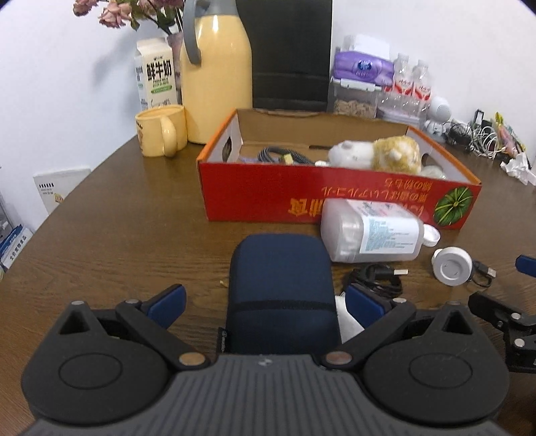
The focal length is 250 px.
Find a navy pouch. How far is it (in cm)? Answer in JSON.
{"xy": [281, 309], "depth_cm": 13.8}
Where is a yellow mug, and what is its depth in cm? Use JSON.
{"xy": [160, 126], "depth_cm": 37.7}
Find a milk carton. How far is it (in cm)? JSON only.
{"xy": [155, 73], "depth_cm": 42.9}
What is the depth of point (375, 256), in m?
0.194
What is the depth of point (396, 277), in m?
0.194
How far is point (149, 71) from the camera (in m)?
0.419
